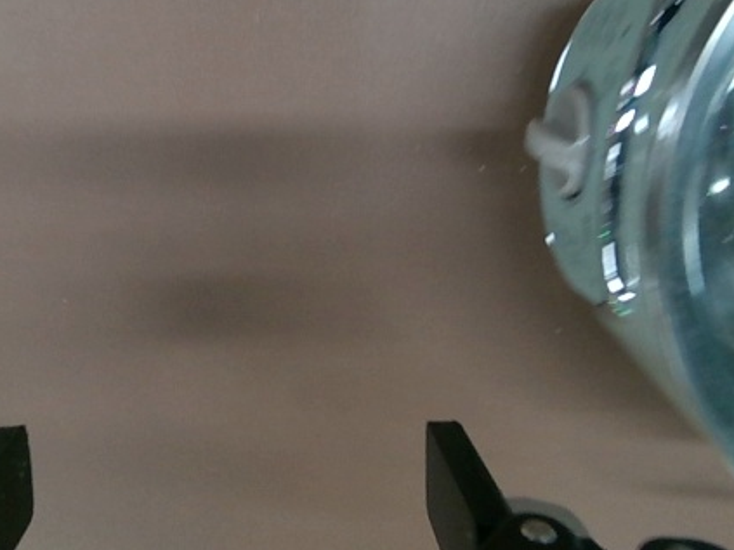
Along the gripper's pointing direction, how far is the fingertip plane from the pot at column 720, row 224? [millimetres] 23 mm
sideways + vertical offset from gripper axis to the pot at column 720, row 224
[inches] 5.3 in to the right; 1.9 in up
